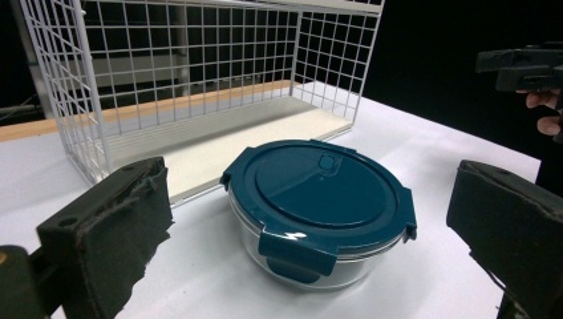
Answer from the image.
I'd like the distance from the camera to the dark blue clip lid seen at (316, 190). 0.229 metres
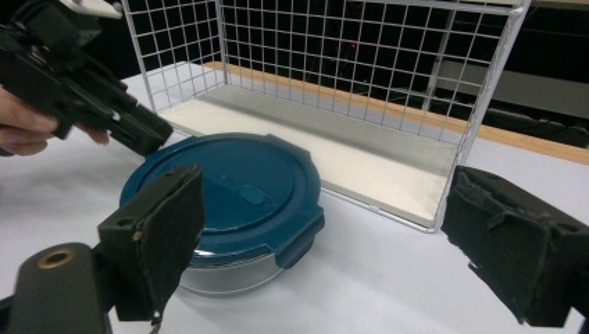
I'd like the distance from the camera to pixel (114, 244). 0.062 metres
